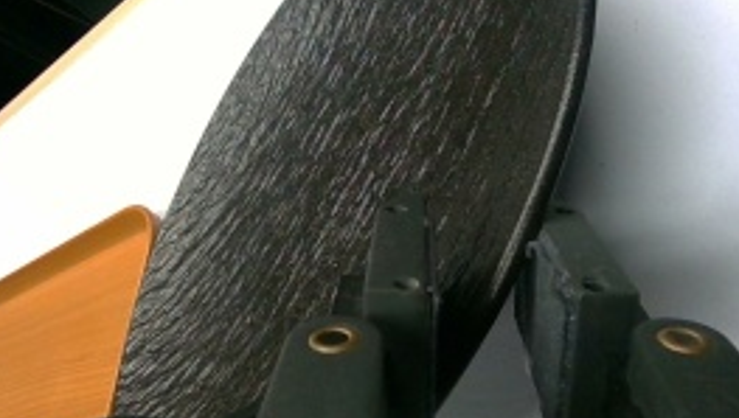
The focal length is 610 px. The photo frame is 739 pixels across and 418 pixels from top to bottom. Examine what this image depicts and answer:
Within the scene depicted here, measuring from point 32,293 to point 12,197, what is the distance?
0.159 meters

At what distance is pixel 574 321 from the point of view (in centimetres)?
7.3

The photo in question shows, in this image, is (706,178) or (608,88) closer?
(706,178)

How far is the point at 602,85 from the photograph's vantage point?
15.8 cm

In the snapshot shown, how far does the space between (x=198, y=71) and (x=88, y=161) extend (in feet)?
0.369

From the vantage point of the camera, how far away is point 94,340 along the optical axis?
0.282 m

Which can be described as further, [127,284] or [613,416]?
[127,284]

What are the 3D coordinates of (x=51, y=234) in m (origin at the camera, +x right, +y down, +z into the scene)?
(-0.193, 0.016, 0.392)

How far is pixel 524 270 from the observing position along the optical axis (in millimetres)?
90

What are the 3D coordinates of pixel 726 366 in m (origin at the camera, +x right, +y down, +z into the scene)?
(0.038, 0.017, 0.062)

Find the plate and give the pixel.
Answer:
(391, 82)

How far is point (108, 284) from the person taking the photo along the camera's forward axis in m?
0.298

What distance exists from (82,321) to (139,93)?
6.31 inches

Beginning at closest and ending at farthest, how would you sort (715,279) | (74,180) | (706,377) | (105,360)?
(706,377) → (715,279) → (105,360) → (74,180)

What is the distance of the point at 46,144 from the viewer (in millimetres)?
492

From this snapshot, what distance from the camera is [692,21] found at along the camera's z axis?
5.83 inches

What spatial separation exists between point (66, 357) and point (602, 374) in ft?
0.925

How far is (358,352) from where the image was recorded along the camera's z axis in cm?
6.9
